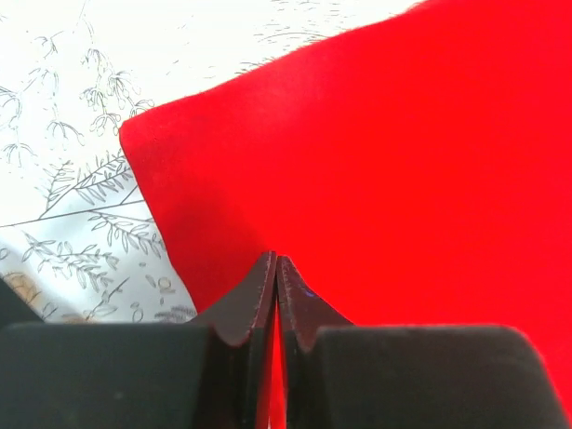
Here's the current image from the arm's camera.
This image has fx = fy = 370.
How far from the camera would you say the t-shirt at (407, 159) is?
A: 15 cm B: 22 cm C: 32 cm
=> A
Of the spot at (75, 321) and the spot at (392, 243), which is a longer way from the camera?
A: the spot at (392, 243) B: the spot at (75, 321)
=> B
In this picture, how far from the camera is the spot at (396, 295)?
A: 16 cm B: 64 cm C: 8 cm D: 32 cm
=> A
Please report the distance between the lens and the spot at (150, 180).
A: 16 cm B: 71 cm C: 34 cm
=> A
